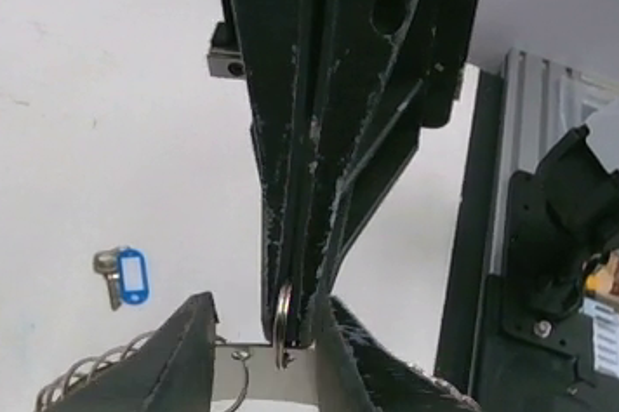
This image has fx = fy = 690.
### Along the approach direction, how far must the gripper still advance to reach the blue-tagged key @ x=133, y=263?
approximately 24.2 centimeters

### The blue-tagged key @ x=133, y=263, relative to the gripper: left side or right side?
left

